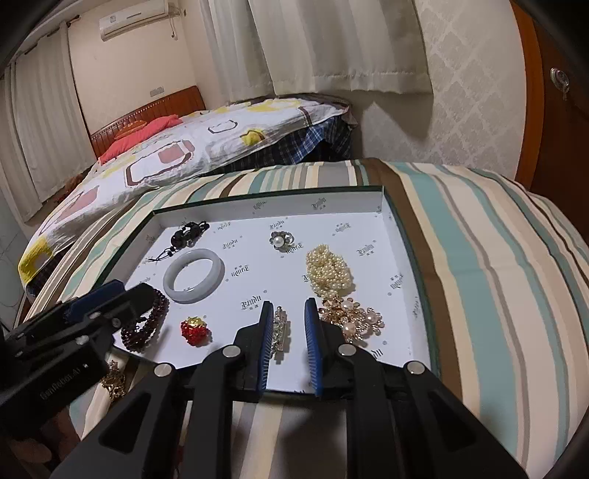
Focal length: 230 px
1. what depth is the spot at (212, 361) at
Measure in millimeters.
70 mm
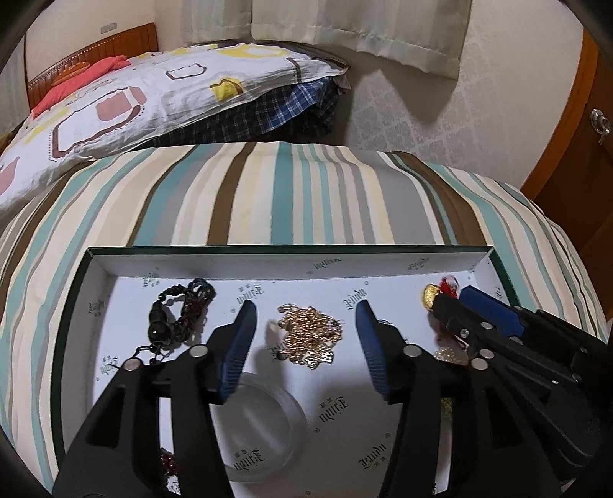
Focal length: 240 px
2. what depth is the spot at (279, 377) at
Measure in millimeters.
122 mm
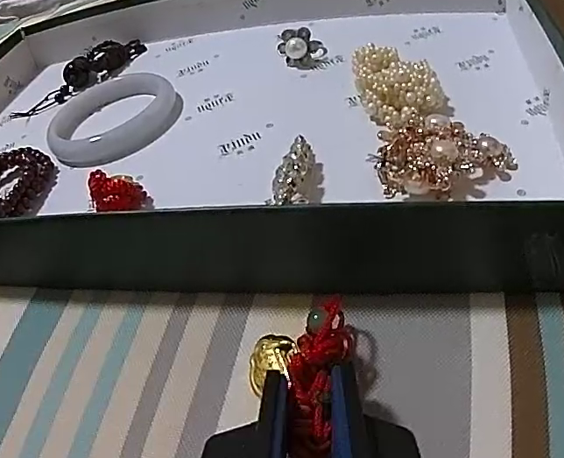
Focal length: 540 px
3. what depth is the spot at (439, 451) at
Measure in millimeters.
115 mm
